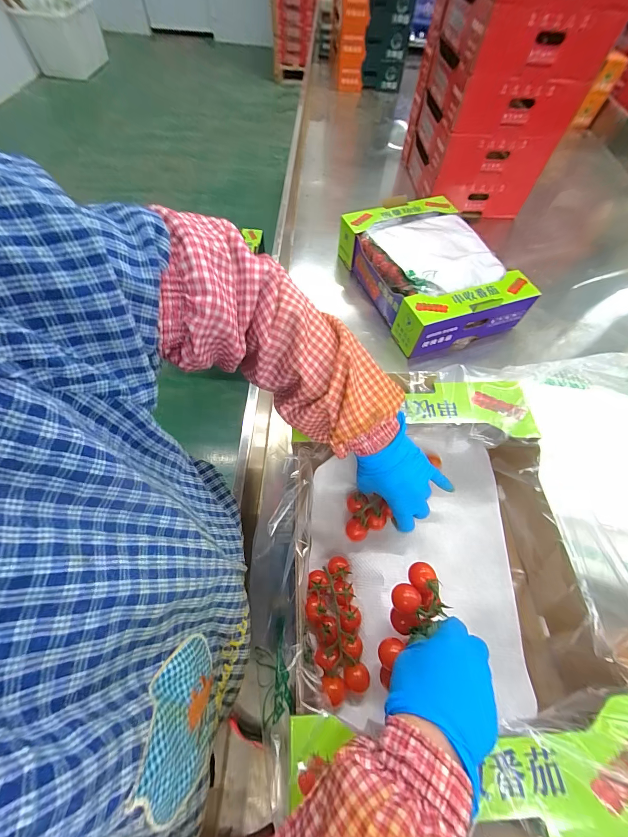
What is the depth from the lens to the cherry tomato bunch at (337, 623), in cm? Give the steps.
Edge pixels: (332, 556), (359, 696)
Actual size parallel to the image plane ≈ 15.3 cm
Size in the image = √((359 - 332)² + (696 - 556)²) = 143 px
Focal length ≈ 320 px
Distance from the camera = focal length · actual size / size in the image = 320 · 15.3 / 143 = 34.2 cm
